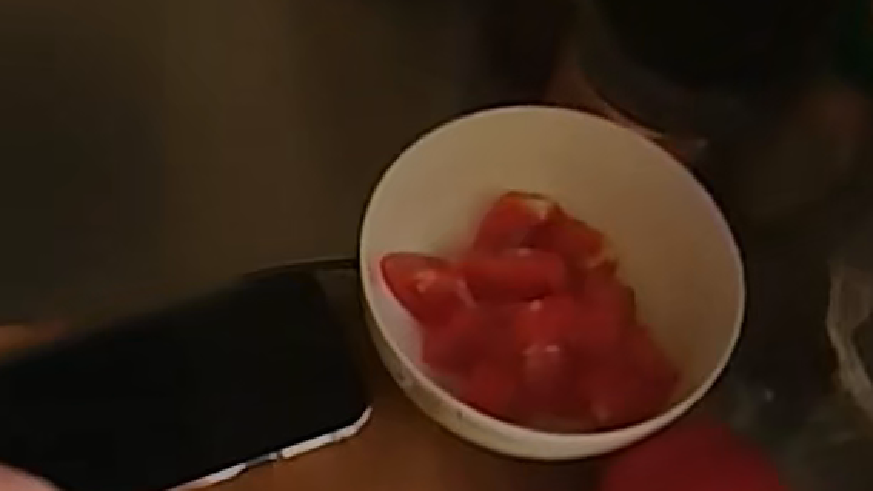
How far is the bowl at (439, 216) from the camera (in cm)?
45.7
